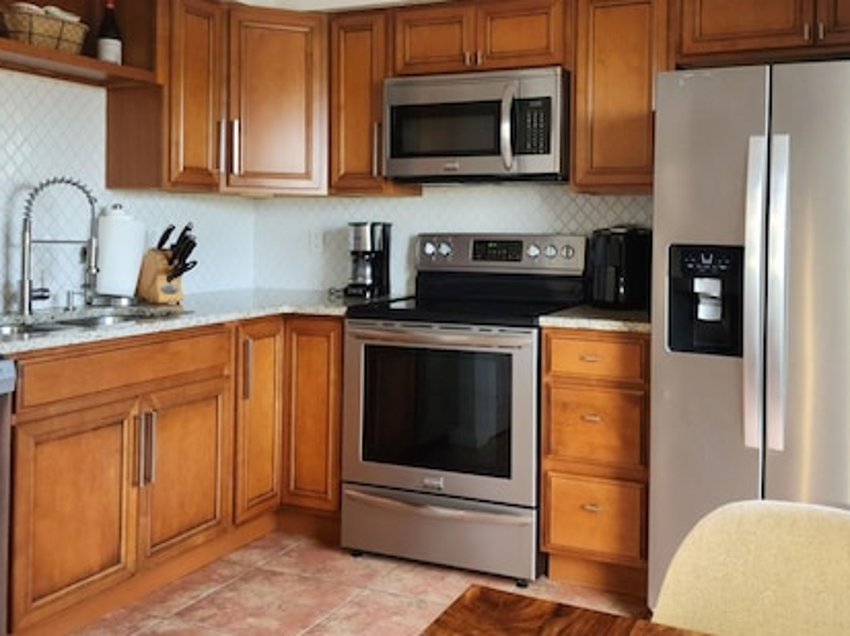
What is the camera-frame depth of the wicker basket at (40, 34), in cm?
278.9
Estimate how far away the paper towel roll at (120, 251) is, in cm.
317.0
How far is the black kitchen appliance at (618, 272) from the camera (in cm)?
318.6
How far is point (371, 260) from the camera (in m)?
3.707
